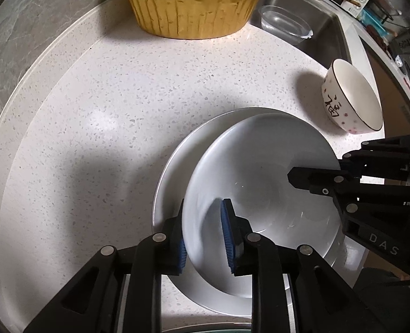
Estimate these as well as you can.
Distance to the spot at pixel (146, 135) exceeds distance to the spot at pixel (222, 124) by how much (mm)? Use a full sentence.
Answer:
The extra depth of the spot at pixel (146, 135) over the spot at pixel (222, 124) is 44 millimeters.
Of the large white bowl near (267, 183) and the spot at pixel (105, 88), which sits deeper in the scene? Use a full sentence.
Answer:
Looking at the large white bowl near (267, 183) and the spot at pixel (105, 88), the one further back is the spot at pixel (105, 88).
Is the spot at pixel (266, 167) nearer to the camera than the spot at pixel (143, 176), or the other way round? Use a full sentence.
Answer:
The spot at pixel (143, 176) and the spot at pixel (266, 167) differ in depth, and the closer of them is the spot at pixel (266, 167).
